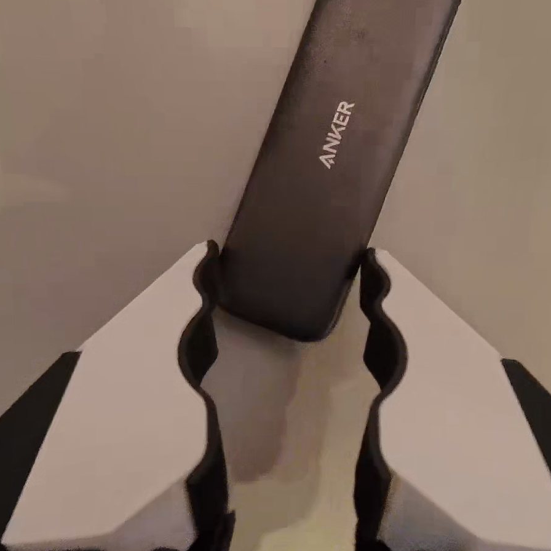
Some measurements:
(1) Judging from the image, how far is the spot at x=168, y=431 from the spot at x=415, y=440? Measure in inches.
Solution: 1.5 inches
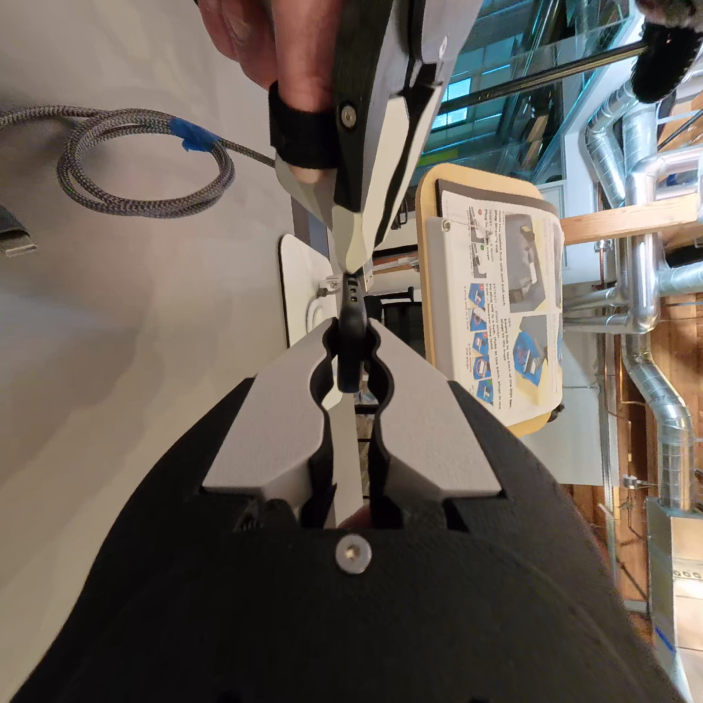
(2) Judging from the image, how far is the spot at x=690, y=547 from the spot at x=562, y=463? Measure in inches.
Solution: 67.5 inches
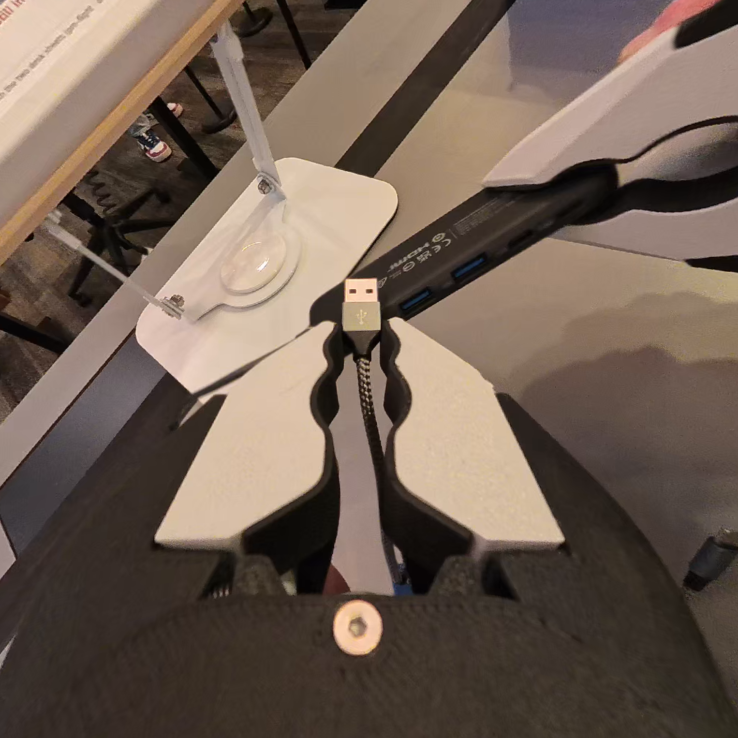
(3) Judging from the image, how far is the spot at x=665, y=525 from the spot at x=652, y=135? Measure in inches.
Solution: 6.4 inches
